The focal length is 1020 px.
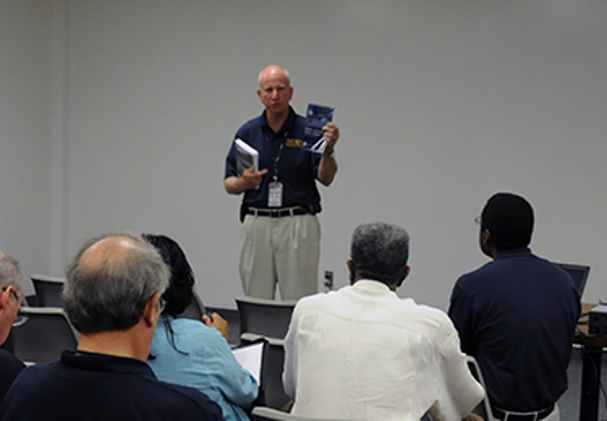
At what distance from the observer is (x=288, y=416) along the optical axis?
9.16 ft

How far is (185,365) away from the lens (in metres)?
2.63

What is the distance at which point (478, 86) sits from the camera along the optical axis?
7.73m

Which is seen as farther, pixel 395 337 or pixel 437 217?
pixel 437 217

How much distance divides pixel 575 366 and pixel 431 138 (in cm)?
204

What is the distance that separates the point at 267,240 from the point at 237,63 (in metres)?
2.76

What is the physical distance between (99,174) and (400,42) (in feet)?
10.2

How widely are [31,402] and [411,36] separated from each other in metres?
6.30

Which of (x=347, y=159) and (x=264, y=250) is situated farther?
(x=347, y=159)

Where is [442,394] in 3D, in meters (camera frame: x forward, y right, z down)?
(3.14, 0.43, 0.57)

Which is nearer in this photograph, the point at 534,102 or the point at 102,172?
the point at 534,102

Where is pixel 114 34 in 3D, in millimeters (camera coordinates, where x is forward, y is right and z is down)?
(9175, -1699, -1573)

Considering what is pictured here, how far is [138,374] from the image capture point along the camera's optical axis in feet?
6.58

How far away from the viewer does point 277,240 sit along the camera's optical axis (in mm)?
6239

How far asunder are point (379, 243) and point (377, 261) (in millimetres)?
58

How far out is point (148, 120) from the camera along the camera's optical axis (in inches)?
356

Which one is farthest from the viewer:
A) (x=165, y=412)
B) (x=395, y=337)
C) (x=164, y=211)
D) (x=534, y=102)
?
(x=164, y=211)

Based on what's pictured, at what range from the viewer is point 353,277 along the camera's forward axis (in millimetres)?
3343

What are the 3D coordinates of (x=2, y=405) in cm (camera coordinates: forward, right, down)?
(216, -65, 42)

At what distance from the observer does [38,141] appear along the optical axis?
30.4 ft

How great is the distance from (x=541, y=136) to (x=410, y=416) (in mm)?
4900

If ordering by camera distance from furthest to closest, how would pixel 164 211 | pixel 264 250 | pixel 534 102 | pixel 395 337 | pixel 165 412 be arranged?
1. pixel 164 211
2. pixel 534 102
3. pixel 264 250
4. pixel 395 337
5. pixel 165 412

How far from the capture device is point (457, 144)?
7.81 m
